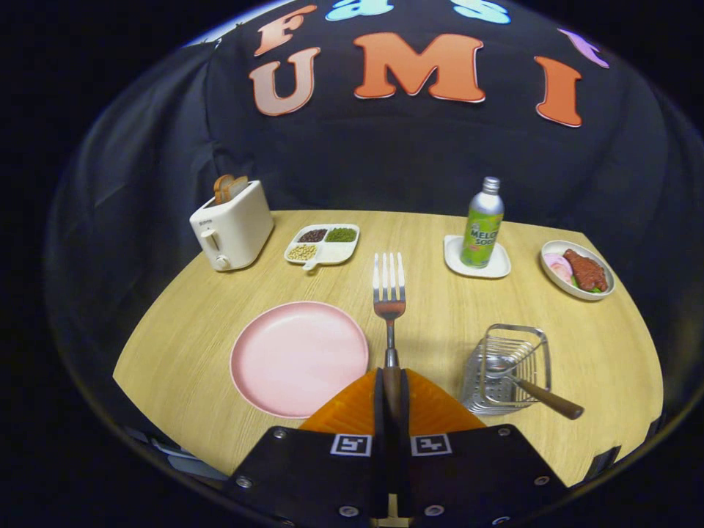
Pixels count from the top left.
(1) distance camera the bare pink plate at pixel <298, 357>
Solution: 31.2 centimetres
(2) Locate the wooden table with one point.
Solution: <430, 308>
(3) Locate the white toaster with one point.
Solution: <232, 228>
